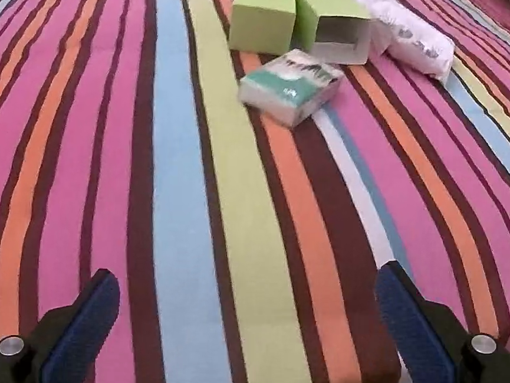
To place the crumpled white wrapper at the closed green box at pixel (262,16), the robot would have to move it horizontally to the left in the image.
Moving the teal-and-white tissue pack over to the crumpled white wrapper requires a horizontal shift in the frame to the right.
Vertical direction of the teal-and-white tissue pack from the closed green box at pixel (262,16) in the frame: down
In image terms, the vertical direction the teal-and-white tissue pack must move to reach the open-ended green box at pixel (335,26) is up.
In order to be centred horizontally, the open-ended green box at pixel (335,26) would have to be shifted to the left.
